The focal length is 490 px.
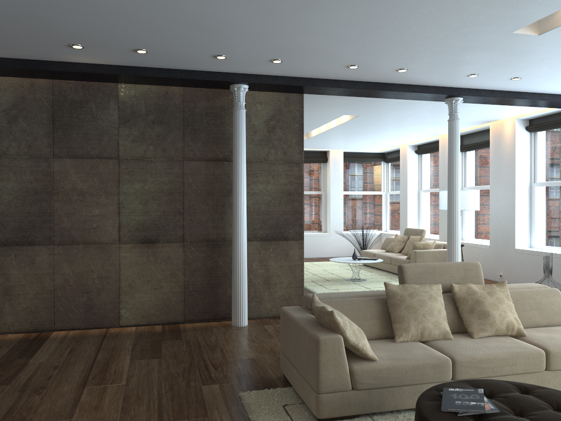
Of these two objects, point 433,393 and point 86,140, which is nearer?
point 433,393

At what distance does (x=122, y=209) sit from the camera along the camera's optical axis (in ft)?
19.0

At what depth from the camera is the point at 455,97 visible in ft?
21.3

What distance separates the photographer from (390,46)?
15.5 feet

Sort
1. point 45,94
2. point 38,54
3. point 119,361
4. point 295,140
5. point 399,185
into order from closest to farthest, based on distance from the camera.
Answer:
1. point 119,361
2. point 38,54
3. point 45,94
4. point 295,140
5. point 399,185

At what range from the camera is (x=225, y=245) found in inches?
240

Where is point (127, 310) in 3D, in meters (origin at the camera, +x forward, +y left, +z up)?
(5.80, 1.83, -1.19)

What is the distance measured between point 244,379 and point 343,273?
6454 millimetres

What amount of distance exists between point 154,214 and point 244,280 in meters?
1.35

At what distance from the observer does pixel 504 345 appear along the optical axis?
368 centimetres

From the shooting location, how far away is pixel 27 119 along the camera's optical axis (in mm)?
5518

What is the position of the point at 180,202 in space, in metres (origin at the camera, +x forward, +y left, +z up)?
(5.94, 1.22, 0.10)

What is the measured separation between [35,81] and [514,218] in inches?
310

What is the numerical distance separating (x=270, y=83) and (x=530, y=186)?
564 cm

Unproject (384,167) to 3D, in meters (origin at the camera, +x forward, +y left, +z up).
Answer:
(14.35, -3.08, 1.27)

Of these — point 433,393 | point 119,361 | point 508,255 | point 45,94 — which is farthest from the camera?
point 508,255

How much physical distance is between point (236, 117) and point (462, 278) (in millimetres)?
3148

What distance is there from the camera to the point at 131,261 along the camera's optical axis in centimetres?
581

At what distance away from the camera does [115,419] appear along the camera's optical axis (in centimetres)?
329

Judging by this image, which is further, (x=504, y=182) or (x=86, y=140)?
(x=504, y=182)

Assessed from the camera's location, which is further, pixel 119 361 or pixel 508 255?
pixel 508 255

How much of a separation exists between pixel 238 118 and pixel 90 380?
128 inches

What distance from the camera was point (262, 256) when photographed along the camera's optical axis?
244 inches
